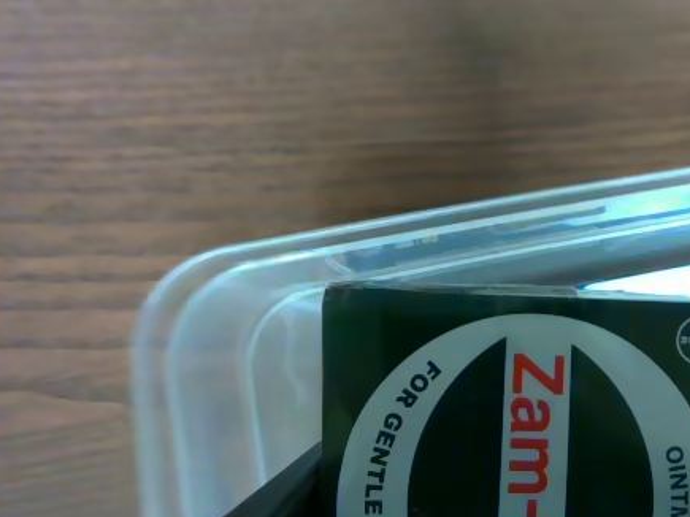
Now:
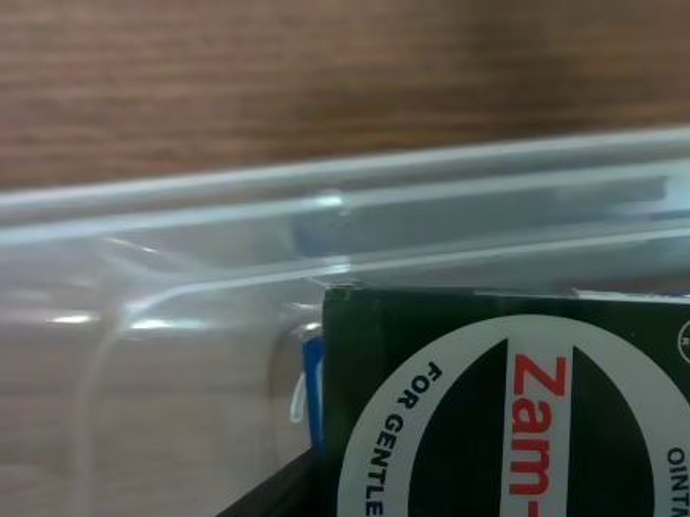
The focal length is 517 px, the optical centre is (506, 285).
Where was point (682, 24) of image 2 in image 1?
[611, 77]
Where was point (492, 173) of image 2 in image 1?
[477, 196]
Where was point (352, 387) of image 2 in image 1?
on the gripper
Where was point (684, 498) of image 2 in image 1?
on the gripper
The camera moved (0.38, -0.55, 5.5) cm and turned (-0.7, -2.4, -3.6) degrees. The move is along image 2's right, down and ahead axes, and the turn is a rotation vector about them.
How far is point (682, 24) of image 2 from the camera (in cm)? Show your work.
In image 1: (611, 77)
Lens distortion: small
Without the rotation = (611, 77) rotated by (0.7, 2.4, 3.6) degrees = (648, 75)
Disparity in y = 75 − 24 = 51 px
Pixels from centre = 75 − 285 = -210 px
Depth = (focal length × move down − pixels from centre × move ahead) / disparity = (517 × (-0.55) − (-210) × 5.5) / 51 = (-284.35 − (-1155)) / 51 = 870.65 / 51 = 17.1 cm
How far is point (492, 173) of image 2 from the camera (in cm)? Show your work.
In image 1: (477, 196)
Lens distortion: small
Without the rotation = (477, 196) rotated by (0.7, 2.4, 3.6) degrees = (504, 189)
Disparity in y = 189 − 173 = 16 px
Pixels from centre = 189 − 285 = -96 px
Depth = (focal length × move down − pixels from centre × move ahead) / disparity = (517 × (-0.55) − (-96) × 5.5) / 16 = (-284.35 − (-528)) / 16 = 243.65 / 16 = 15.2 cm
